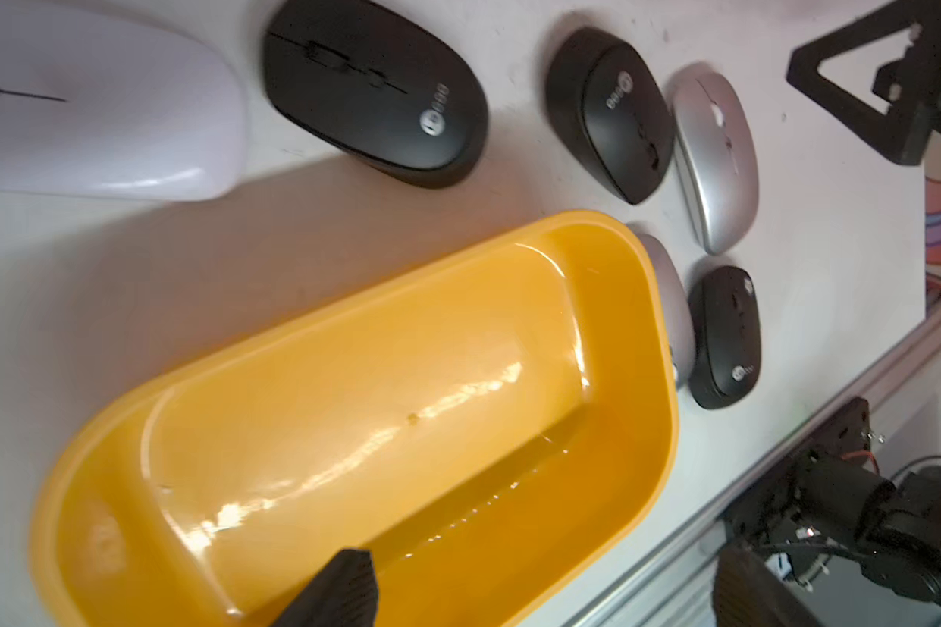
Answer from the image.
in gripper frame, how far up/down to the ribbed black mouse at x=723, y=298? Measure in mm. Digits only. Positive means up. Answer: -72
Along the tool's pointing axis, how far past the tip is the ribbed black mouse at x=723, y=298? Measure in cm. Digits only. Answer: 24.7
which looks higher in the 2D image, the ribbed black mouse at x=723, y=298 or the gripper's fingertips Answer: the ribbed black mouse at x=723, y=298
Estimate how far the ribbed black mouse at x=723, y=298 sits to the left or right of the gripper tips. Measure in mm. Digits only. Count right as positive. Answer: 126
